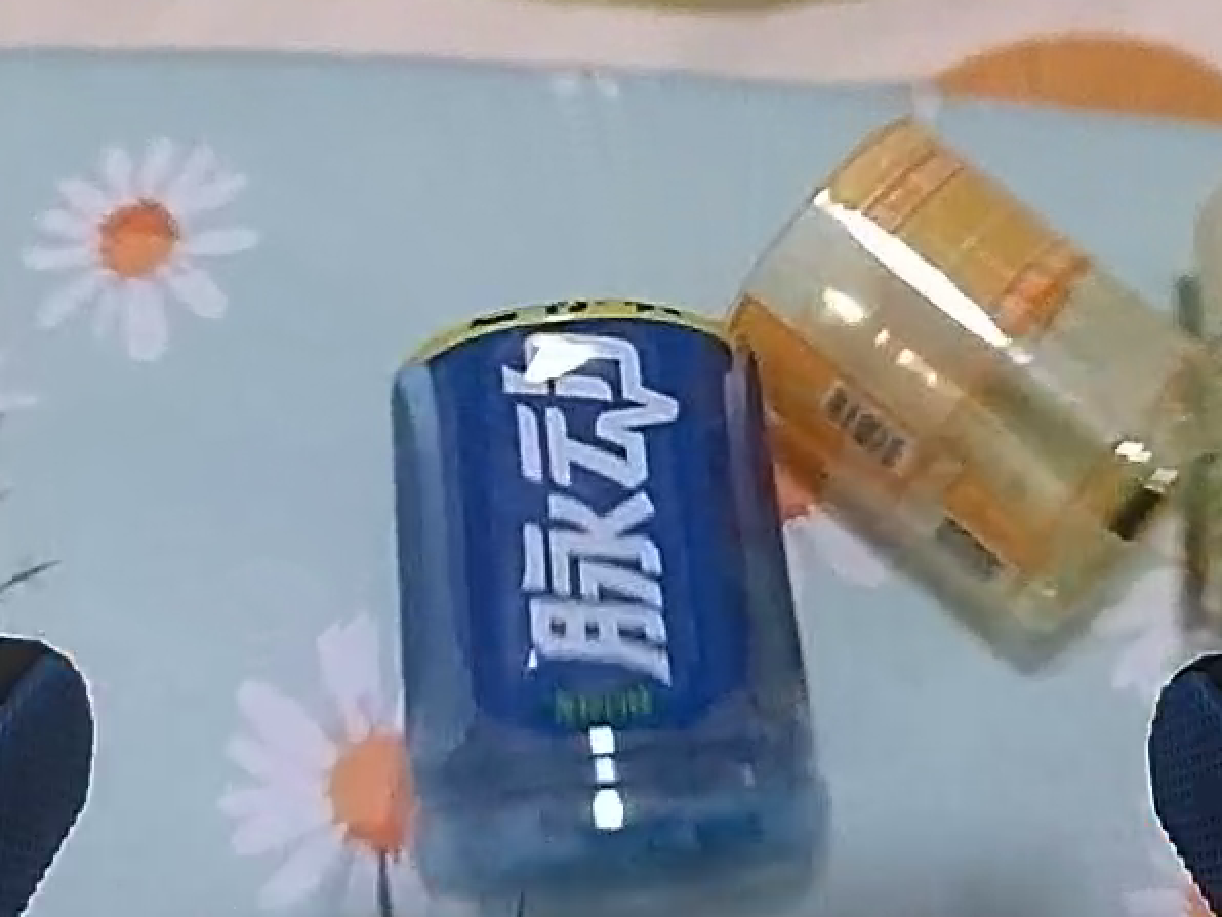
If a person described the blue cup seen at column 597, row 600 as being to the left of the yellow cup seen at column 966, row 415 here, did they make an error?
A. yes
B. no
B
If the blue cup seen at column 597, row 600 tows the yellow cup seen at column 966, row 415 behind it, which way is the pair heading in the image, right or left?
A. right
B. left
B
